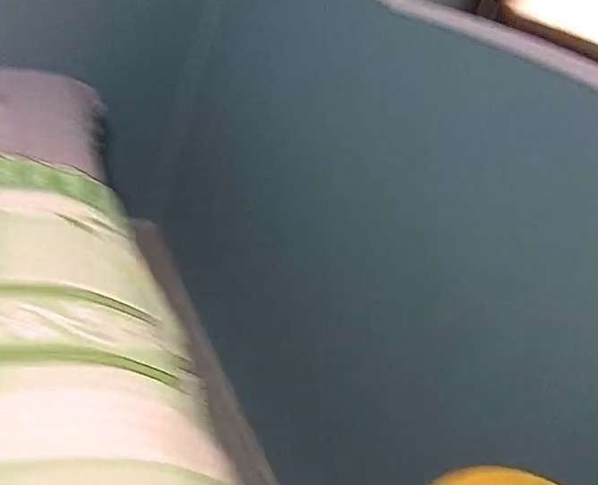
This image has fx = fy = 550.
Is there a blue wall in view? yes
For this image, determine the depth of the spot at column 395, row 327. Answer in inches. 29.4
